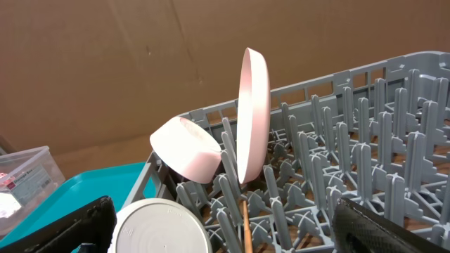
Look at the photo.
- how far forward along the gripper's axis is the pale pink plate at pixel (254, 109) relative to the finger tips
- About 5.8 inches along the axis.
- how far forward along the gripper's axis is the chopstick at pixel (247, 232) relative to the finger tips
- About 4.6 inches along the axis.
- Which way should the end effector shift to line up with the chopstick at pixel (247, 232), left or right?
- Looks like right.
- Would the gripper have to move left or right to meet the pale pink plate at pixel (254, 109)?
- Looks like right.
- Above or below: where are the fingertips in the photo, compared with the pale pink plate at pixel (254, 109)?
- The fingertips appear below the pale pink plate at pixel (254, 109) in the photo.
